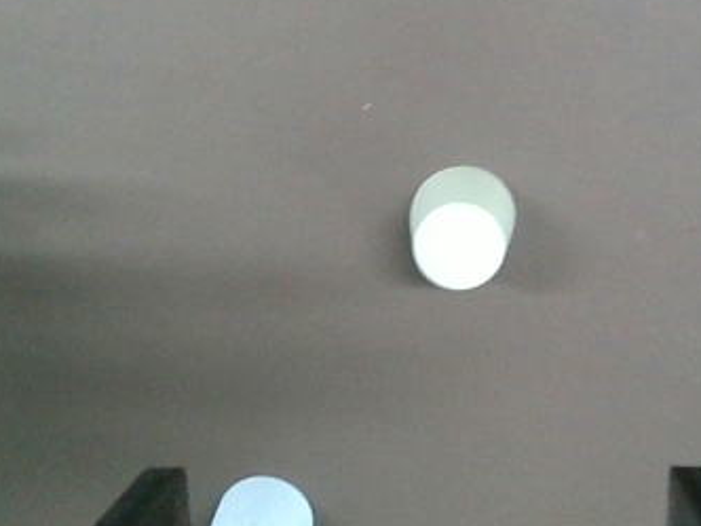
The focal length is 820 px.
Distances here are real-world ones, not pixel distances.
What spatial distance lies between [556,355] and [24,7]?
1.487ft

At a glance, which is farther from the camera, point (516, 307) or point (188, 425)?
point (188, 425)

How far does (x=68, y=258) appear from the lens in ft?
2.10

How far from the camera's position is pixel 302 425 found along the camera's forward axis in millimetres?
648

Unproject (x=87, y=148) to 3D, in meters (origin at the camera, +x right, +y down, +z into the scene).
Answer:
(-0.186, -0.083, 0.613)

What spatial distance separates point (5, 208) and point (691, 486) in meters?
0.59

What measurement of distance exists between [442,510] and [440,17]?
37.6 cm

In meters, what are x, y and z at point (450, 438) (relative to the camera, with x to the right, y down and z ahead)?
(0.078, 0.134, 0.633)

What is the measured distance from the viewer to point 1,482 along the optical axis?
70.0 centimetres

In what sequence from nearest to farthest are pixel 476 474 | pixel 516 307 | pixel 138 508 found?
pixel 138 508 < pixel 516 307 < pixel 476 474

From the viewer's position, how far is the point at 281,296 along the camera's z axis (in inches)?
24.48

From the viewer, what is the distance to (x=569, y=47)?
540 mm

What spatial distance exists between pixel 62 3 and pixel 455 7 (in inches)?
10.74

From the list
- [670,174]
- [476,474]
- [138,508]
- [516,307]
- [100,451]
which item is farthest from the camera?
[100,451]

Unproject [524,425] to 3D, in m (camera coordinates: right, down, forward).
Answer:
(0.134, 0.124, 0.621)

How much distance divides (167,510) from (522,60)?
0.46 m

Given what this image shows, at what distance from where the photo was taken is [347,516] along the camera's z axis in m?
0.67

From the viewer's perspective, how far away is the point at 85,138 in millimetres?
611

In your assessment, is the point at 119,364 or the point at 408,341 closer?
the point at 408,341

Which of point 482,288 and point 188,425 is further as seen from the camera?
point 188,425

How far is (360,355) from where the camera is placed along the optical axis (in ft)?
2.05

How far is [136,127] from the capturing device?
60.3 centimetres

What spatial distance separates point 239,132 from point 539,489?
35.3 cm
